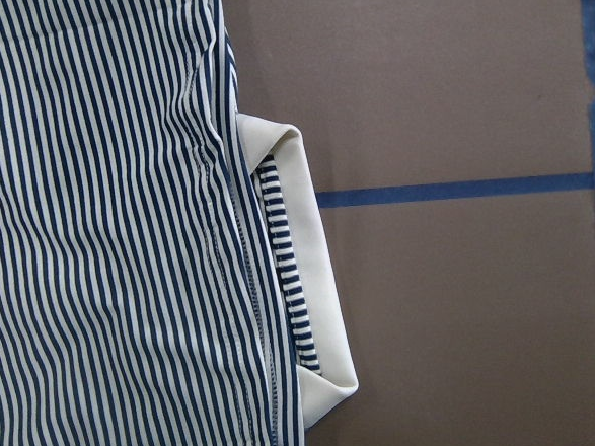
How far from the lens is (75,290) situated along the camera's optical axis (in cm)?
26.7

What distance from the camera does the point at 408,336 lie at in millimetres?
283

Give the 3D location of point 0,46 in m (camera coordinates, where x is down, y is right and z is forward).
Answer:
(-0.104, -0.175, 0.272)

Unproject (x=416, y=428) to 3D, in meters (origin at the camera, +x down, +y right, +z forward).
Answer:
(0.124, 0.071, 0.283)

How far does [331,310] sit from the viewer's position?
0.275 m

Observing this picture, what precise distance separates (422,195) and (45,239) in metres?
0.222

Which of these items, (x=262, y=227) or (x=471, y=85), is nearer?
(x=262, y=227)

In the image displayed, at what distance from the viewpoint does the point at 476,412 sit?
0.284 m

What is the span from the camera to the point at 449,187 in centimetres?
28.4

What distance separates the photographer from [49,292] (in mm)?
267

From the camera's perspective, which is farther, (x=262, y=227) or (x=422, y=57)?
(x=422, y=57)

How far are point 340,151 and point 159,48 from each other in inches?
4.72

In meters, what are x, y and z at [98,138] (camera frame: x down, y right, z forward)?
(-0.049, -0.116, 0.271)

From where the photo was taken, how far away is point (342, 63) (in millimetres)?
283

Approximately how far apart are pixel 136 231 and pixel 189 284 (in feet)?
0.141

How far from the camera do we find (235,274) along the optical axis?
0.260m

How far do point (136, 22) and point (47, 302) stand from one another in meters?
0.169

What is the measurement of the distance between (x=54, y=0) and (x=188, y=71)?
0.301ft

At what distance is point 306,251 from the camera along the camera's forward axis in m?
0.274

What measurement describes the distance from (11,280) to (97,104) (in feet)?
0.374

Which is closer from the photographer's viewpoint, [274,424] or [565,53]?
[274,424]
